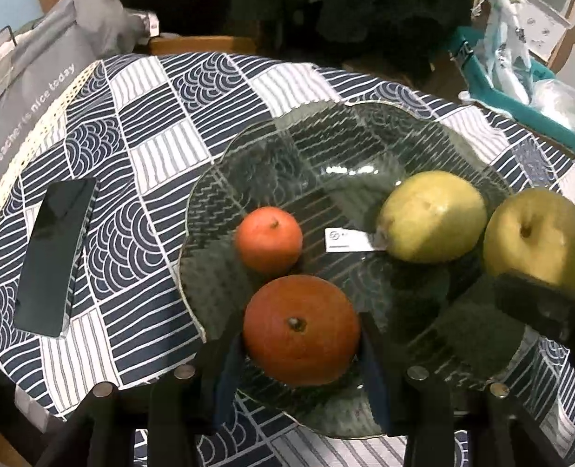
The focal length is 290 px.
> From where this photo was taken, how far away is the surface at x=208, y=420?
around 6.0 centimetres
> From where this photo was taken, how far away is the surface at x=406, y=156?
around 23.8 centimetres
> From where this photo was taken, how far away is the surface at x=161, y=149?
around 25.4 centimetres
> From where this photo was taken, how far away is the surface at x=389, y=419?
around 6.1 centimetres
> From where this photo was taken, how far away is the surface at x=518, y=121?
around 37.1 centimetres
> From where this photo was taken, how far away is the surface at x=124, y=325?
around 18.3 centimetres
